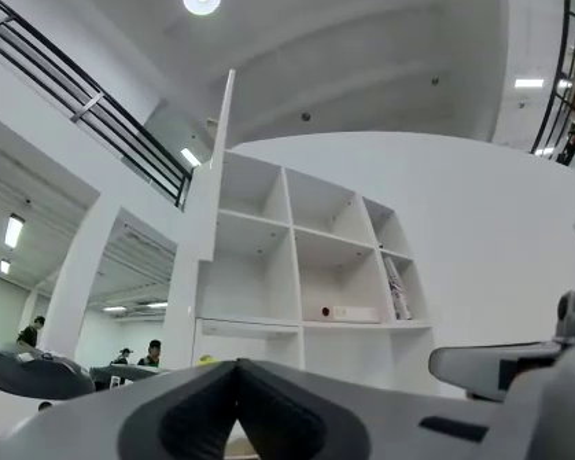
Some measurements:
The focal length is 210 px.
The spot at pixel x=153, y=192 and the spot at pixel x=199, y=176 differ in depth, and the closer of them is the spot at pixel x=153, y=192.
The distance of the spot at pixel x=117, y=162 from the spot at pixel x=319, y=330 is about 213 centimeters.
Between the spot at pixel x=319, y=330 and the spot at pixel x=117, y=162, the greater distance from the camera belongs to the spot at pixel x=117, y=162.
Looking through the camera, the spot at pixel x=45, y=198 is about 140 centimeters away.
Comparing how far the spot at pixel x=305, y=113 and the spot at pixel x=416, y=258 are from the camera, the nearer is the spot at pixel x=416, y=258.
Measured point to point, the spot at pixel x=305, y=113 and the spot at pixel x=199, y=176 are 293 centimeters apart.
